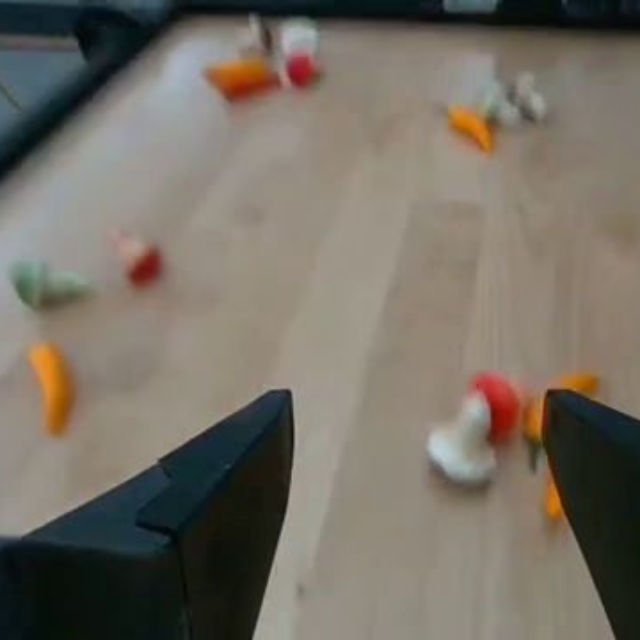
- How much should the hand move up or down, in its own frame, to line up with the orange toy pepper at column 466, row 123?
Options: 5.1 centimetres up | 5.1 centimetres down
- 5.1 centimetres up
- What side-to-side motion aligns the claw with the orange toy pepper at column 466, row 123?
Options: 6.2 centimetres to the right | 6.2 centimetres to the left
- 6.2 centimetres to the right
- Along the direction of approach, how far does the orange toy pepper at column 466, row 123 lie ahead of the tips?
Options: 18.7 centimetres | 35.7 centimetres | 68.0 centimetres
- 35.7 centimetres
